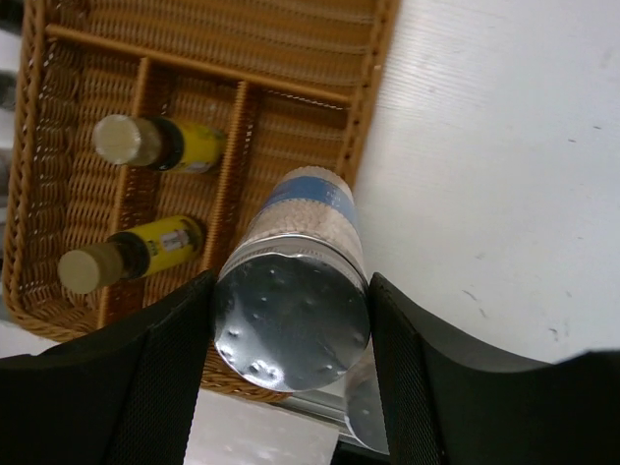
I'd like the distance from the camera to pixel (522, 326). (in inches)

14 inches

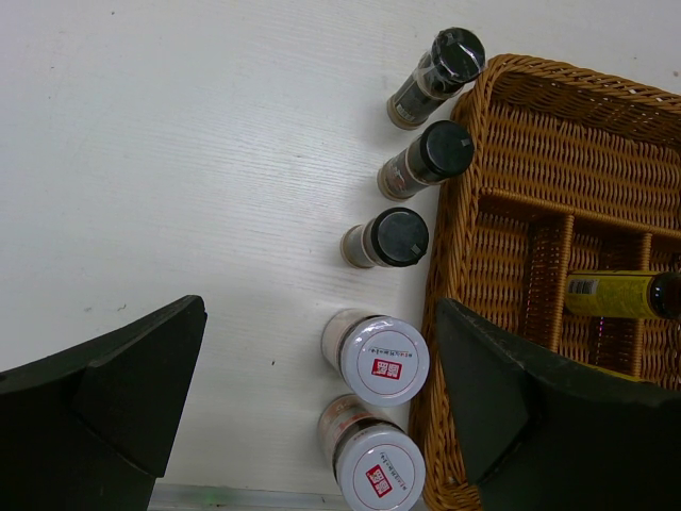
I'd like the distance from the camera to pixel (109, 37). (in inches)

14 inches

